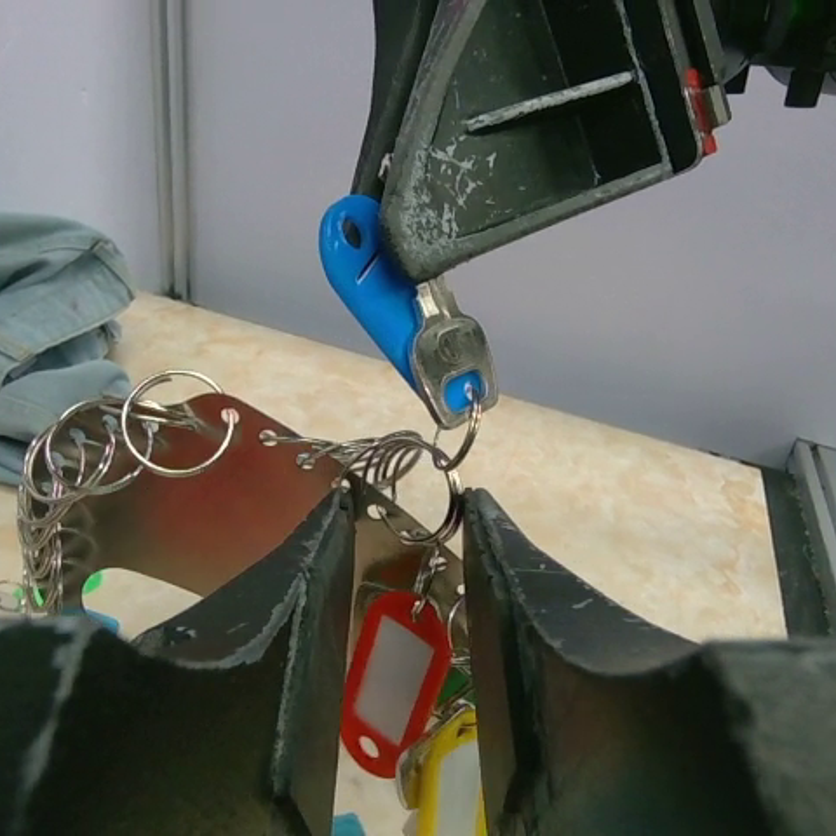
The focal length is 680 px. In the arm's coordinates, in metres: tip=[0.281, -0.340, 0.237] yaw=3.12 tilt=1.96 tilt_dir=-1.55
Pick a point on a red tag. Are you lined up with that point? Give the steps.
Red tag: pixel (401, 657)
Spot straight below the gripper: (408, 506)
Offset right in the image ~ 0.002 m
Offset up in the image ~ -0.012 m
Image right, in the arm's axes = (cos(yaw), sin(yaw)) = (cos(3.12), sin(3.12)) = (-1.000, 0.022)
Image up, in the arm's axes = (-sin(yaw), cos(yaw)) = (-0.022, -1.000)
Move = offset right * image right + offset up * image up = 0.002 * (-1.000, 0.022) + (-0.012) * (-0.022, -1.000) = (-0.002, 0.012) m
Target = tip + move = (0.281, -0.340) + (-0.002, 0.012) = (0.279, -0.328) m
Distance to move = sqrt((-0.002)**2 + 0.012**2) = 0.012 m
Lined up (within 0.02 m)? 0.012 < 0.02, so yes
